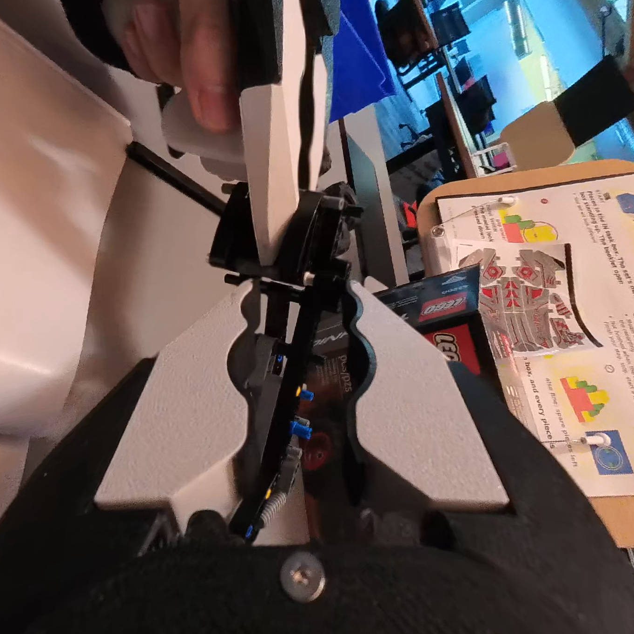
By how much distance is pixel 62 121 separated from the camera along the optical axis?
186mm

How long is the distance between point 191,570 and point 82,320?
0.430 feet

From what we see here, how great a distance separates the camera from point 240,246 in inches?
6.05

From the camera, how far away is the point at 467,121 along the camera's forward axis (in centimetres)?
414.0

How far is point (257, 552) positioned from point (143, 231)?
0.655 ft

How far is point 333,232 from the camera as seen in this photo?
151mm

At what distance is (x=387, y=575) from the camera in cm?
5.0

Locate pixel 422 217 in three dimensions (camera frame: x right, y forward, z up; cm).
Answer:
(10.9, 40.1, 10.5)

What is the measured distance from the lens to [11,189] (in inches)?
6.17

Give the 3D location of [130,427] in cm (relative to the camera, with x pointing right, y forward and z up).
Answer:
(-3.7, 7.3, -2.2)

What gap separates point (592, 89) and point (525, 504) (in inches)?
83.18

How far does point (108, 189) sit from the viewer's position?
0.649 ft

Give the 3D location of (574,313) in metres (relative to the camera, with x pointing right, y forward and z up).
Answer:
(0.223, 0.337, 0.003)

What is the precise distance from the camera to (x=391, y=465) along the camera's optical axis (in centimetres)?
6.9

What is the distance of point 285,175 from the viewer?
14.1 centimetres

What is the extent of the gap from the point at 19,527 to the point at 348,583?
0.168ft

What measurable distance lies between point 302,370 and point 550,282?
0.983 feet

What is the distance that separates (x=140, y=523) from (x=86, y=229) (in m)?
0.17
